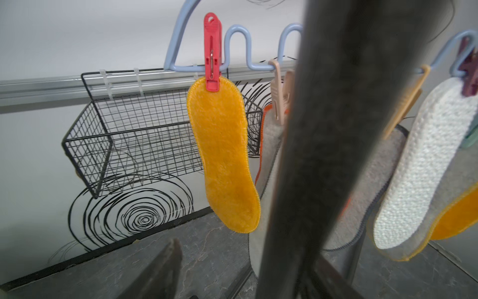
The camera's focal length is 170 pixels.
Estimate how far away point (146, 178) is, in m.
0.463
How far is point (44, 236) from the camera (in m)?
0.413
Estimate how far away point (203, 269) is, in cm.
42.2
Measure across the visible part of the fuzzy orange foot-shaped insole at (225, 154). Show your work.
Physical size: about 5.6 cm
Edge pixels: (201, 159), (247, 150)
Size in the image = sqrt((247 - 201)^2 + (159 - 150)^2) = 47 px
